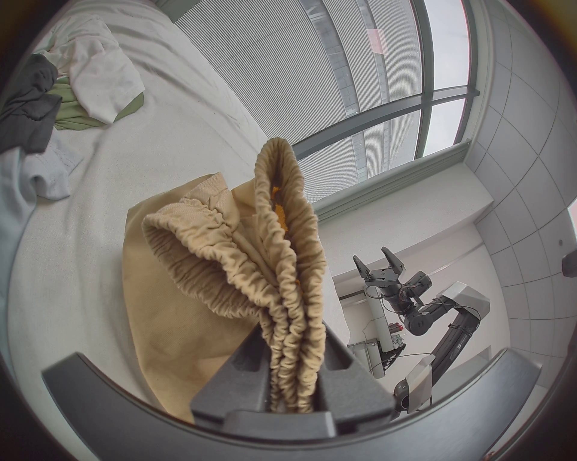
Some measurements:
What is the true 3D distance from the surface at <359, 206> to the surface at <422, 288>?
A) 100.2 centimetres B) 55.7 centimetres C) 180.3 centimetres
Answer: C) 180.3 centimetres
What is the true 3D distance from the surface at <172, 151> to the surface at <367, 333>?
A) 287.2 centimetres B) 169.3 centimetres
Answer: A) 287.2 centimetres
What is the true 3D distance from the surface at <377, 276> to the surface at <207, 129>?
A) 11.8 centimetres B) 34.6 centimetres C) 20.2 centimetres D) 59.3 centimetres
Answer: D) 59.3 centimetres
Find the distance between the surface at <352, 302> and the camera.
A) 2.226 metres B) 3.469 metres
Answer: A) 2.226 metres
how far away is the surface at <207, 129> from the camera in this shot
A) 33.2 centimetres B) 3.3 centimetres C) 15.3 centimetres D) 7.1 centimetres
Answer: A) 33.2 centimetres
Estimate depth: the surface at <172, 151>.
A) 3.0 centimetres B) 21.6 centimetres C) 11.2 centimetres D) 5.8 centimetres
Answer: B) 21.6 centimetres
